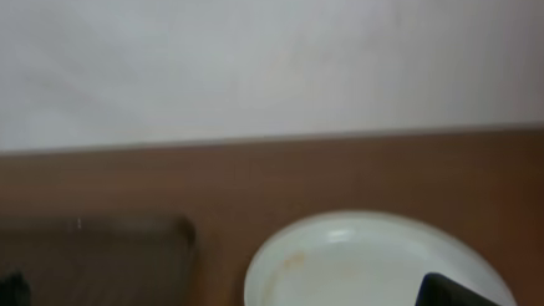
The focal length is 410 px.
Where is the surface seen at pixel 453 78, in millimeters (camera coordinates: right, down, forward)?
(251, -104, 597)

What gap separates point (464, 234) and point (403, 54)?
0.28 metres

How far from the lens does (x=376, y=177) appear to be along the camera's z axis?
51.8 centimetres

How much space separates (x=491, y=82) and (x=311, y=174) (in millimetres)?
289

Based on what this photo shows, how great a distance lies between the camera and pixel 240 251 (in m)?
0.41

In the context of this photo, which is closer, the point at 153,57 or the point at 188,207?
the point at 188,207

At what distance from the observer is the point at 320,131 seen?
0.64 metres

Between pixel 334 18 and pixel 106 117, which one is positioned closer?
pixel 334 18

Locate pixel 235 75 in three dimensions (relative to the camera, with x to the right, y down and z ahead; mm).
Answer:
(-56, -117, 603)

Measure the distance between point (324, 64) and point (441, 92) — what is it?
0.561 ft

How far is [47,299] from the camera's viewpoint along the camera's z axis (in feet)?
1.16

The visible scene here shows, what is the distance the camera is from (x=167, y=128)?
0.65 metres

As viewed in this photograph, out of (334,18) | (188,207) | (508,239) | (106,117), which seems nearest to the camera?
(508,239)

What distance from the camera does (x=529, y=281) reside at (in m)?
0.36

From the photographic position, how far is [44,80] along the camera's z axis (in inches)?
24.10

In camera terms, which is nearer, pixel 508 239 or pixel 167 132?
pixel 508 239

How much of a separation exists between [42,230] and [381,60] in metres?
0.50

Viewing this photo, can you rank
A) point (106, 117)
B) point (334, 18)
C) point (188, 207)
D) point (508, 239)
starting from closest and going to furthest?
point (508, 239)
point (188, 207)
point (334, 18)
point (106, 117)

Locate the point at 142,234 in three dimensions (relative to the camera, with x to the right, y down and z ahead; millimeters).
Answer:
(-144, 90, 436)

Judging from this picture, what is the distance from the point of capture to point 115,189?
529 mm

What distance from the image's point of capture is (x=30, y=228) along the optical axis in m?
0.45

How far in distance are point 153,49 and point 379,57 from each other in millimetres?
327

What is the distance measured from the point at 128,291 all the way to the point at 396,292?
231mm
